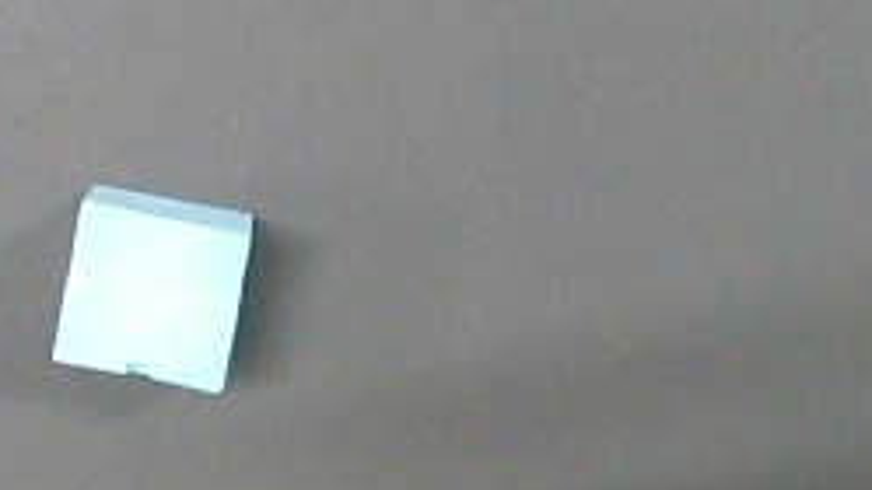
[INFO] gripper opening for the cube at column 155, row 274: 6 centimeters.
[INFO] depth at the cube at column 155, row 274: 47 centimeters.
